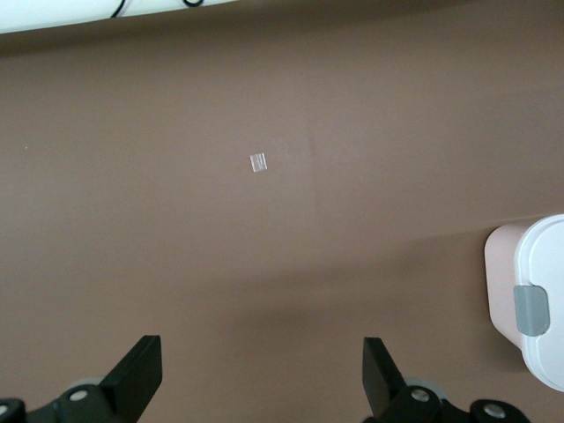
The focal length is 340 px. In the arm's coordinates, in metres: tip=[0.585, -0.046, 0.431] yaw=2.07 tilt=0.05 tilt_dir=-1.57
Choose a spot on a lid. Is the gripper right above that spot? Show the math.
Lid: at (539, 255)
Spot straight below the gripper: (290, 235)
Gap right in the image ~ 0.331 m
Gap up in the image ~ -0.014 m
Image right, in the arm's axes = (cos(yaw), sin(yaw)) = (cos(2.07), sin(2.07)) = (-0.479, 0.878)
Image up, in the arm's axes = (-sin(yaw), cos(yaw)) = (-0.878, -0.479)
Move = gap right * image right + gap up * image up = 0.331 * (-0.479, 0.878) + (-0.014) * (-0.878, -0.479) = (-0.146, 0.297) m
Target = tip + move = (0.585, -0.046) + (-0.146, 0.297) = (0.439, 0.251) m
Distance to move = sqrt((-0.146)**2 + 0.297**2) = 0.331 m
Lined up (within 0.02 m)? 0.331 >= 0.02, so no
